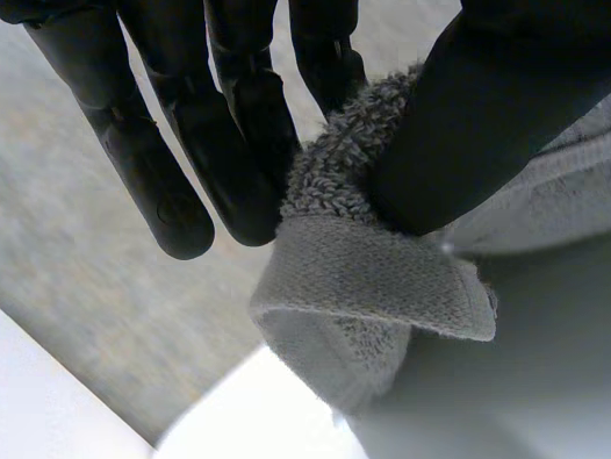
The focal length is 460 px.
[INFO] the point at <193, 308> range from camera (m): 0.613
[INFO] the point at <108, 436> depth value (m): 0.548
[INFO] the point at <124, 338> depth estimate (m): 0.602
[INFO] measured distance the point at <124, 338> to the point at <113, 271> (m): 0.093
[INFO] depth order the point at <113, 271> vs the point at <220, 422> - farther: point at <113, 271>
